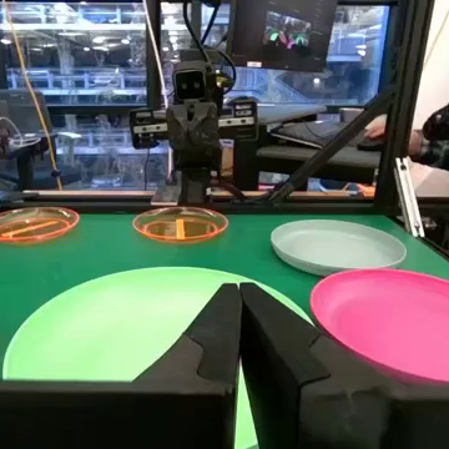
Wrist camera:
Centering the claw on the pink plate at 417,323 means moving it twenty-two centimetres right and eighteen centimetres down.
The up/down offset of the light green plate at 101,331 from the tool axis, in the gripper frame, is seventeen centimetres down.
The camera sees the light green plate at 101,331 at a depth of thirty-nine centimetres.
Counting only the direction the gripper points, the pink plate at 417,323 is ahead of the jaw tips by twenty-seven centimetres.
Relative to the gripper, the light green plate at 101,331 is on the left.
